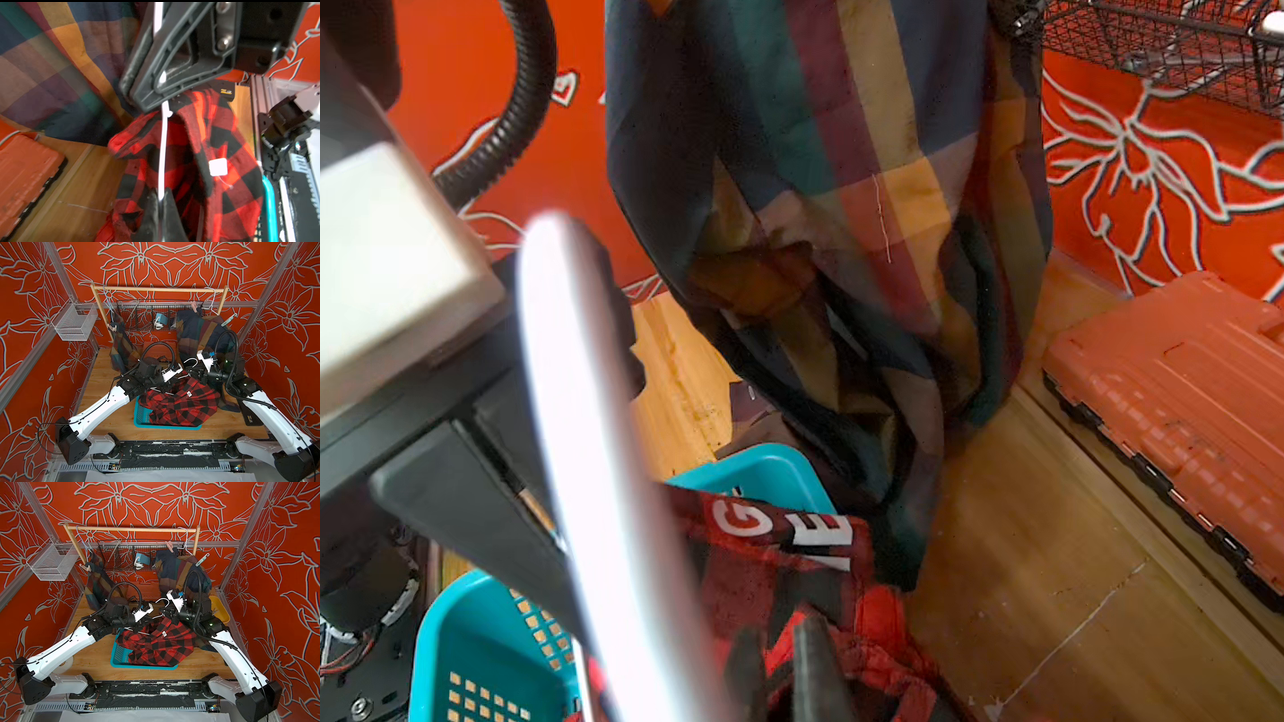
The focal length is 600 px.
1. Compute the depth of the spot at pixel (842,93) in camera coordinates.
Approximately 395 millimeters.
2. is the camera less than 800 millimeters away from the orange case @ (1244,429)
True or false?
True.
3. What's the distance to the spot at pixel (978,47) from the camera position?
Approximately 427 millimeters.
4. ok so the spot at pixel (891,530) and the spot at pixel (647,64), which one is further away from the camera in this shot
The spot at pixel (891,530).
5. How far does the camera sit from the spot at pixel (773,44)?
Approximately 365 millimeters.
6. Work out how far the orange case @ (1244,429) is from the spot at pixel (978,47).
Approximately 326 millimeters.
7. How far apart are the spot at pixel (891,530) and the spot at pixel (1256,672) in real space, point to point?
Approximately 236 millimeters.
